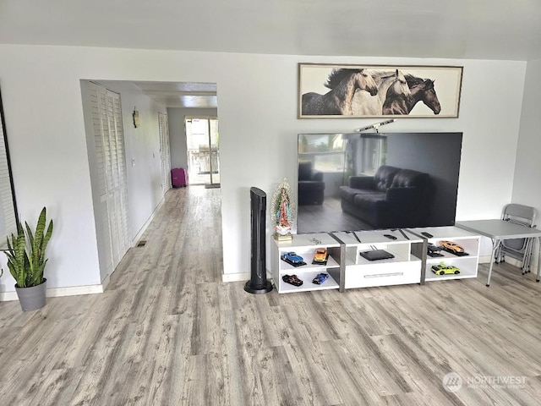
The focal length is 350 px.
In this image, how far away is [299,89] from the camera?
322 cm

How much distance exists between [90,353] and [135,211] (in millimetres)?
2730

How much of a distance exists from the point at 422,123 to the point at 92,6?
117 inches

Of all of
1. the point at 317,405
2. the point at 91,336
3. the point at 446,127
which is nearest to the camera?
the point at 317,405

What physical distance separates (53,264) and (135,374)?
1.57m

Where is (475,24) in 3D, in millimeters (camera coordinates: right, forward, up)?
(1380, 2355, 1198)

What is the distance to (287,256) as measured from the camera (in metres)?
3.27

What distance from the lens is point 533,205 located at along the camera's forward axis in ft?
11.8

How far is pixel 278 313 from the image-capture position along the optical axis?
2850 mm

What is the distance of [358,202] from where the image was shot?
3160 millimetres

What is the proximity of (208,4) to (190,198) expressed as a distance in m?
6.58

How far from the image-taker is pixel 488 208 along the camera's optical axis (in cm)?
384

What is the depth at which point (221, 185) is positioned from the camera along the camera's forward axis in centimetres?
329

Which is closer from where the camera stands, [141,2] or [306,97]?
[141,2]

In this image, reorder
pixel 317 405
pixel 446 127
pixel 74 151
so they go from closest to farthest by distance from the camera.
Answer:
1. pixel 317 405
2. pixel 74 151
3. pixel 446 127

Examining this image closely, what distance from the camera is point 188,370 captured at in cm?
216

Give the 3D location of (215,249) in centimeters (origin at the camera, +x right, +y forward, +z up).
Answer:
(-71, 446, -59)

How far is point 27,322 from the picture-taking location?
8.89 ft

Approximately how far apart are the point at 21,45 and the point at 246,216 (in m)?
2.31

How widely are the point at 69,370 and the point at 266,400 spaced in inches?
49.1

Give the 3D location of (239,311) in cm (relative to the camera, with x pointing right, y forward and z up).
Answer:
(-25, 288, -90)

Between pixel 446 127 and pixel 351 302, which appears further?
pixel 446 127

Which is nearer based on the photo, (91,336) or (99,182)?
(91,336)
